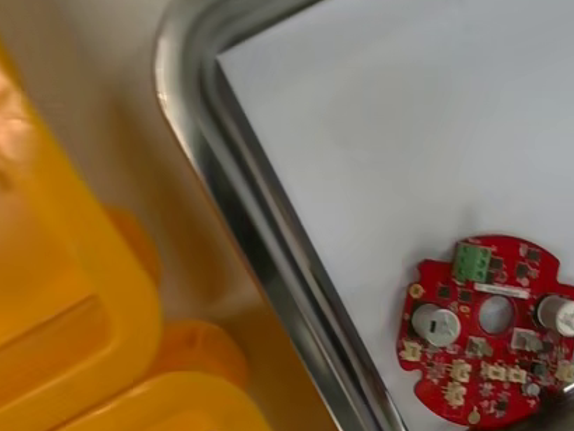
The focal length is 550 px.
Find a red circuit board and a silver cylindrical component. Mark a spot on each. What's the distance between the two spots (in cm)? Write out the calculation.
Red circuit board: pixel (480, 377), depth: about 25.6 cm
Silver cylindrical component: pixel (567, 318), depth: about 24.3 cm
Difference in the image plane: about 4.5 cm
Depth difference = 25.6 - 24.3 = 1.3 cm
Straight-line distance = sqrt(difference in the image plane^2 + depth difference^2) = sqrt(4.5^2 + 1.3^2) = 4.7 cm
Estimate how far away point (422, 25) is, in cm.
22.4
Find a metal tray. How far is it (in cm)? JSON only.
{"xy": [192, 84], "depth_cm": 19.4}
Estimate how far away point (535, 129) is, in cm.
24.2
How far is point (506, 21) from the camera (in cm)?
22.9
